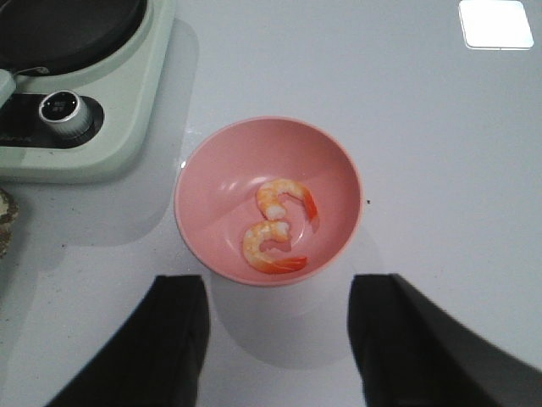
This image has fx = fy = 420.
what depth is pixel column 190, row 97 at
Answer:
Approx. 0.418 m
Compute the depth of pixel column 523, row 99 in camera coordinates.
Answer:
Approx. 0.400 m
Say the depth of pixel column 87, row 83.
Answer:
Approx. 0.354 m
